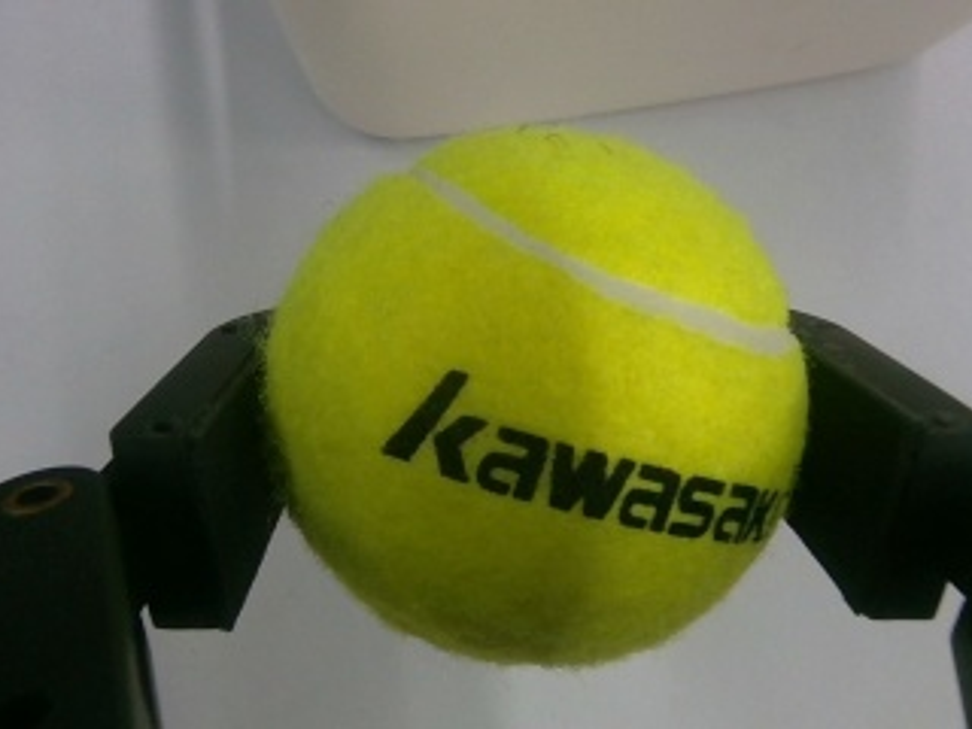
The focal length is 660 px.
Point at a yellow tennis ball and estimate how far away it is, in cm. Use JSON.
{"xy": [539, 366], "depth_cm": 6.5}
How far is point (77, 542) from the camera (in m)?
0.062
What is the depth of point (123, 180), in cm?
24.4
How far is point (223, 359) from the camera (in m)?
0.086
